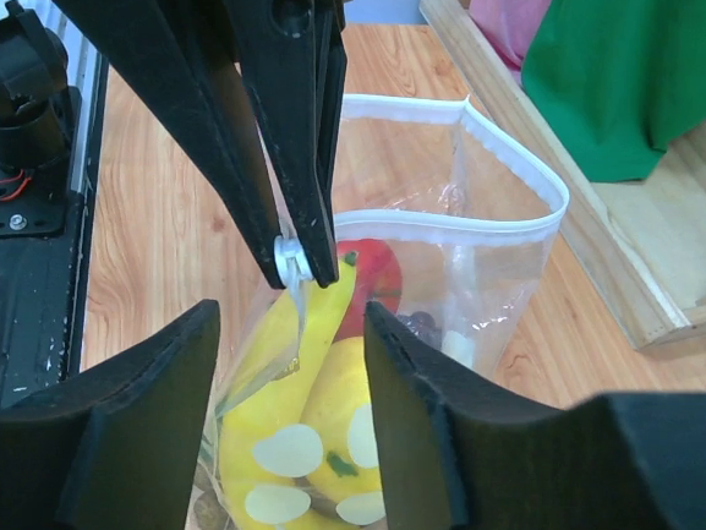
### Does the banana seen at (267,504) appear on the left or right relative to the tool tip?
left

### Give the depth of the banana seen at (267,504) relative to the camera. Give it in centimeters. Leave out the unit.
20.8

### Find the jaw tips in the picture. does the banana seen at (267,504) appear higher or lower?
lower

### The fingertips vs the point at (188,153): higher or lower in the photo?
lower

